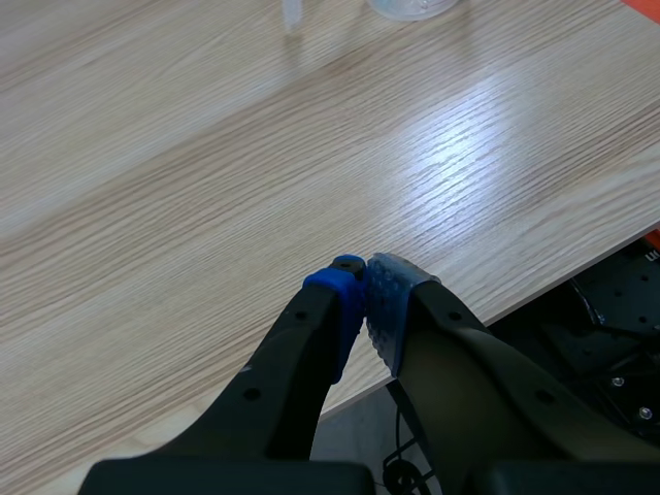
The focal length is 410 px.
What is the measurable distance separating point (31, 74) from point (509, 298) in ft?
1.367

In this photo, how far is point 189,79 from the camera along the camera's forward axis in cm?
30.0

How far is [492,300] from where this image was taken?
0.621 feet

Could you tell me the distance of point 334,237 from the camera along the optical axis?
0.220 metres

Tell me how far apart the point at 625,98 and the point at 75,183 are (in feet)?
1.131

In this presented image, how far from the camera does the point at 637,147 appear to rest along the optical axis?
0.673 feet

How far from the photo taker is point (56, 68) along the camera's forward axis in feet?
1.125

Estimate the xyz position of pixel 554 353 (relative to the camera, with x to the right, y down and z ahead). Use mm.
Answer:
(205, 91, 375)

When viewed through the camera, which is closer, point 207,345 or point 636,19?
point 207,345

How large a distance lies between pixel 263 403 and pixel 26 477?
0.704 feet

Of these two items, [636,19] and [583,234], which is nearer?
[583,234]

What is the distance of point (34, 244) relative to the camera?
26.3cm

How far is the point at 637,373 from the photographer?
0.340 metres

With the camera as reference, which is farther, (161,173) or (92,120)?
(92,120)

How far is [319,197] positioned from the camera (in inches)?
9.16

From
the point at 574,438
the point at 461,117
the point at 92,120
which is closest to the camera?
the point at 574,438

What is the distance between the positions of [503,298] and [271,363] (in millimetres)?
146

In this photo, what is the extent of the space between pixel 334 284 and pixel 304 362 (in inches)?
1.22

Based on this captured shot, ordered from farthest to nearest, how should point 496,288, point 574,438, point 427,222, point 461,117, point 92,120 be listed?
point 92,120 → point 461,117 → point 427,222 → point 496,288 → point 574,438

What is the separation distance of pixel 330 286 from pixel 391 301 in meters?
0.017

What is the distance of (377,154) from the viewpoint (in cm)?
23.7

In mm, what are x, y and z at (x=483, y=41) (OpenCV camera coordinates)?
(95, -136, 255)

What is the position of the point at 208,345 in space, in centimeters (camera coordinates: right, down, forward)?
(-6.4, 4.7, 20.9)
